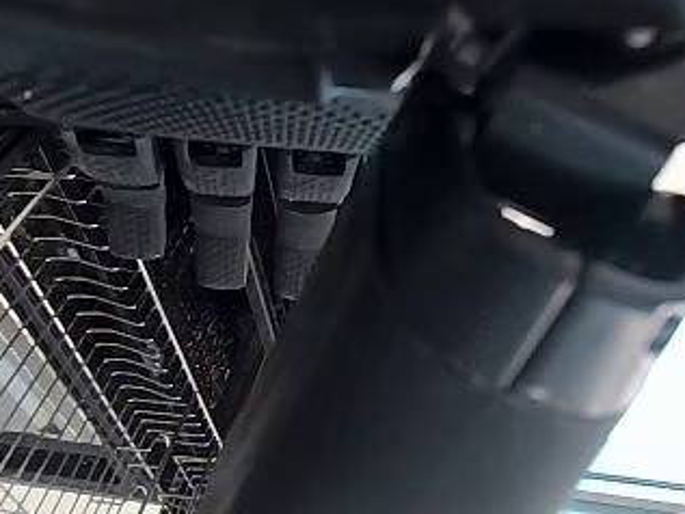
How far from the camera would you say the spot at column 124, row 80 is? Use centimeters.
6.7 cm

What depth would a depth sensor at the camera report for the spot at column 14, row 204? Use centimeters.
54.7 cm

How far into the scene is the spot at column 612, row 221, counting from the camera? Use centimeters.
5.6 cm

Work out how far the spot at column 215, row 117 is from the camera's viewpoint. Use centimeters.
7.5 cm

